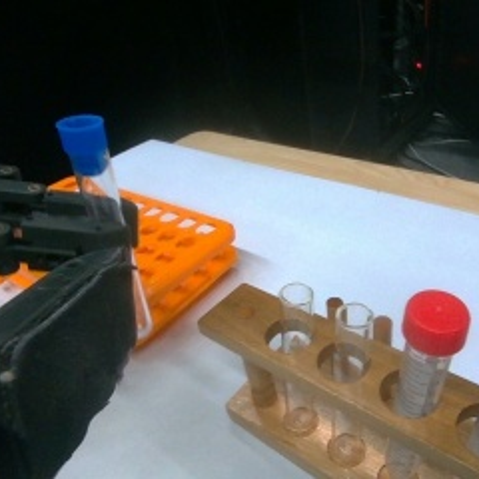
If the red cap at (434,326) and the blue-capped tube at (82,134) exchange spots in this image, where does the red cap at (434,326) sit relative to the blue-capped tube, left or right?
left
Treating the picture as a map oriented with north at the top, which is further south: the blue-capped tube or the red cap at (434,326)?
the red cap
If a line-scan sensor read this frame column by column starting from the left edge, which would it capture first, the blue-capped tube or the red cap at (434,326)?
the blue-capped tube
